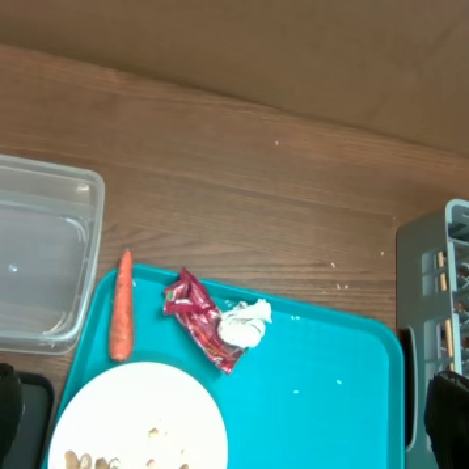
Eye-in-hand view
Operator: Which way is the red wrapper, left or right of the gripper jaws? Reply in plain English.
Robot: Left, that's it.
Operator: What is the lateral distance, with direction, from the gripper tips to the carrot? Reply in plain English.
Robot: Something like 11.8 cm to the left.
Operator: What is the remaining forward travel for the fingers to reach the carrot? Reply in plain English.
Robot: Still 30.8 cm.
